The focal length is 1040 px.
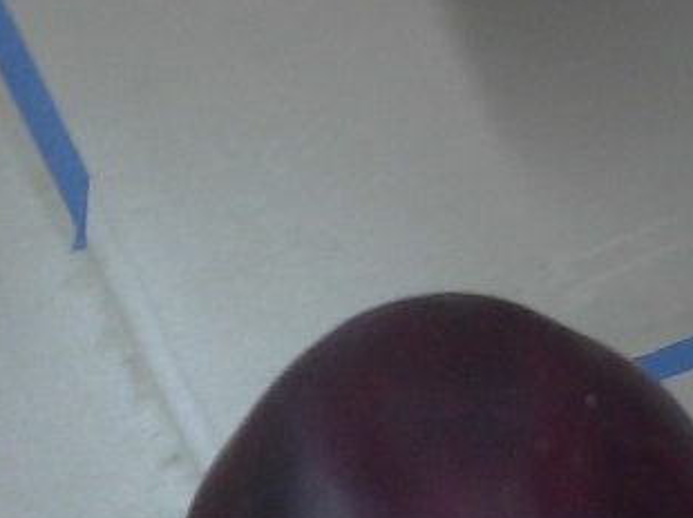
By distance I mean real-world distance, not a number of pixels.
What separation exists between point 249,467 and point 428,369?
0.094 feet

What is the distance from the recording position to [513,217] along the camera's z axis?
29.4cm

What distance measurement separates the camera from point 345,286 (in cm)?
30.2

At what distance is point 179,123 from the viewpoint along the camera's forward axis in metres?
0.29

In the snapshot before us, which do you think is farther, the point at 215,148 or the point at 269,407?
the point at 215,148

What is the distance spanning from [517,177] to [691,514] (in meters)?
0.16

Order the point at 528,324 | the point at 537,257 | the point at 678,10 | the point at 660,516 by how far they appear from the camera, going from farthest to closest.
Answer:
the point at 537,257 → the point at 678,10 → the point at 528,324 → the point at 660,516

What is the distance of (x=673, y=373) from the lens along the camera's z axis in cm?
30.7

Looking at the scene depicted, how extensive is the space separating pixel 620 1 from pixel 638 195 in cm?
5.4

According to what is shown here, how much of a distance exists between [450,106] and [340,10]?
0.04 m

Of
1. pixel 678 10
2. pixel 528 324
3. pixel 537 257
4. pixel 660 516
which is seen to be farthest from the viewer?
pixel 537 257

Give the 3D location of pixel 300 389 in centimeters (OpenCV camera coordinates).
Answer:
(-0.7, 1.9, 15.1)

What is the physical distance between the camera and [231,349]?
0.31 m

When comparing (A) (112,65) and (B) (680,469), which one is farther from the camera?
(A) (112,65)

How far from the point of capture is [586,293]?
300 mm

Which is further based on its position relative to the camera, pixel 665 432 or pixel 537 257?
pixel 537 257

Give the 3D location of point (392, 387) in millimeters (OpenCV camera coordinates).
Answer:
(6, 18, 145)

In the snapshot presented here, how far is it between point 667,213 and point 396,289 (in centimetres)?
8.0

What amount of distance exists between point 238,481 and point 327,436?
16 millimetres

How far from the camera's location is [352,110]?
0.940 ft

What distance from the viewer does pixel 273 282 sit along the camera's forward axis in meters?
0.30

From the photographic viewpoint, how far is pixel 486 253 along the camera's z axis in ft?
0.98

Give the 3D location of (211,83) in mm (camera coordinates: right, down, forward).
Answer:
(-37, -48, 286)
